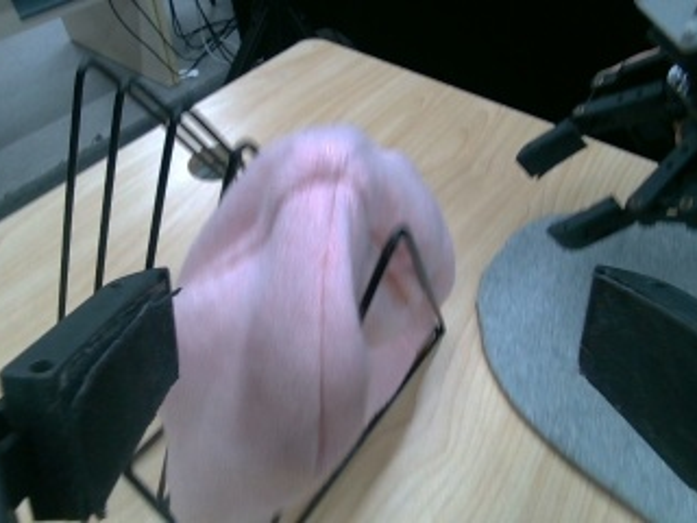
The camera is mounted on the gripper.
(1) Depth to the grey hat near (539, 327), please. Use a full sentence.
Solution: The estimated depth of the grey hat near (539, 327) from the camera is 322 millimeters.
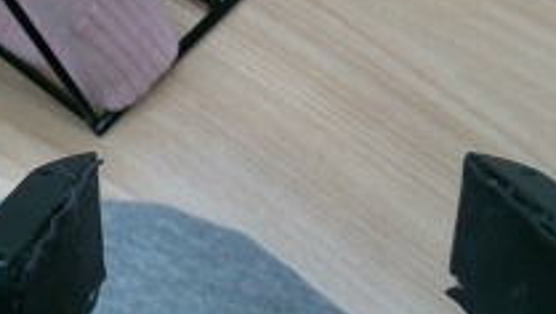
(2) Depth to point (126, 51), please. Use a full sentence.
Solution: The estimated depth of point (126, 51) from the camera is 173 millimeters.
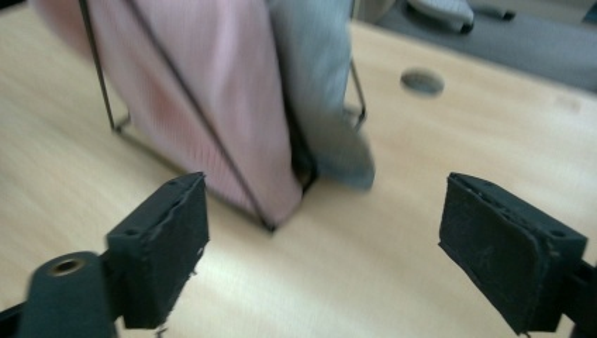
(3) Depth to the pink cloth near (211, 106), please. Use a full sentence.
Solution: The estimated depth of the pink cloth near (211, 106) from the camera is 171 millimeters.
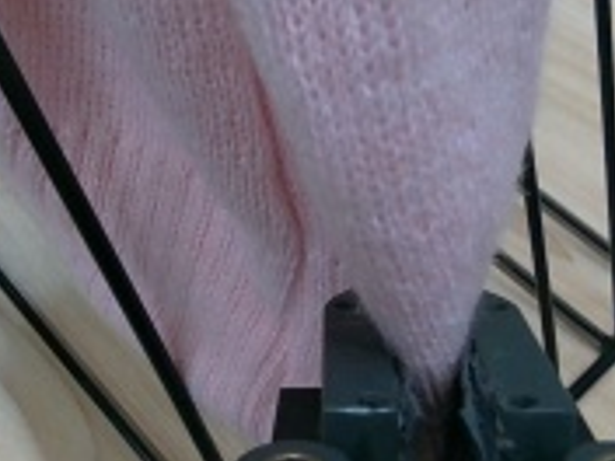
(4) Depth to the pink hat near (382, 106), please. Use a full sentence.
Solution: The estimated depth of the pink hat near (382, 106) from the camera is 77 millimeters.
